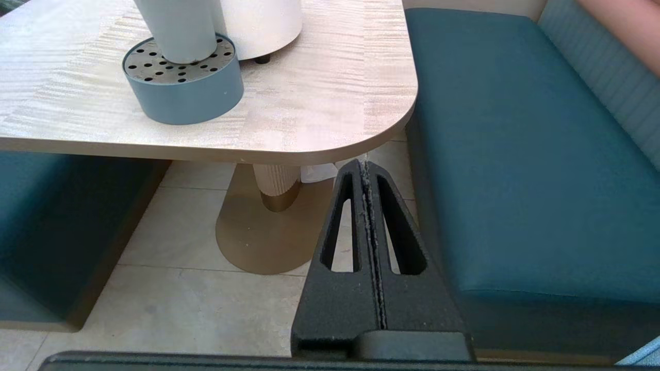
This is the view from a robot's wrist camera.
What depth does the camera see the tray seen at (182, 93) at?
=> 13.2 inches
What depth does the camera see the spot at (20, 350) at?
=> 35.4 inches
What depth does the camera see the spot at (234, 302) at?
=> 38.8 inches
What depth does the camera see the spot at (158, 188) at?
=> 49.4 inches
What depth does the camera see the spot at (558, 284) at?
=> 22.3 inches
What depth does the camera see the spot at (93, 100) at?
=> 15.4 inches
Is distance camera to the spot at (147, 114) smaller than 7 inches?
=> no
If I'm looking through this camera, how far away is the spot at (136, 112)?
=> 14.8 inches
